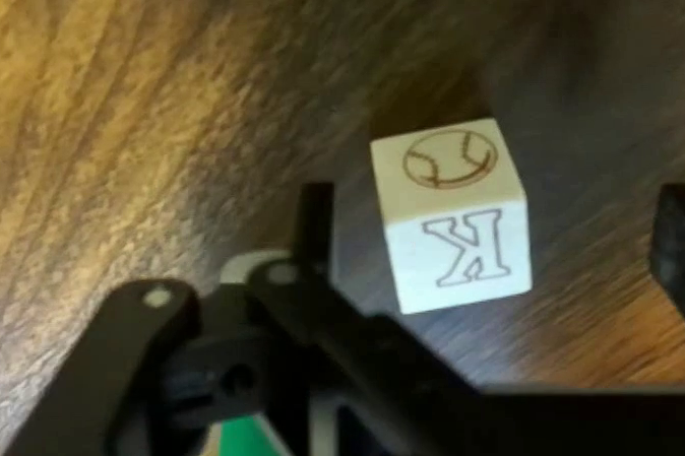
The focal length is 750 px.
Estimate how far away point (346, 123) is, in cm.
17.6
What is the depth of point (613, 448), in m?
0.086
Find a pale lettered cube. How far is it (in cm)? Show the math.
Location: (452, 198)
Endpoints: (439, 128), (471, 302)
Apparent span = √((471 - 439)² + (302 - 128)²) = 177 px
Physical span ≈ 4.0 cm
Distance from the camera = focal length × physical span / apparent span = 750 × 4.0 / 177 = 16.9 cm
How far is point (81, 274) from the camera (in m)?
0.197
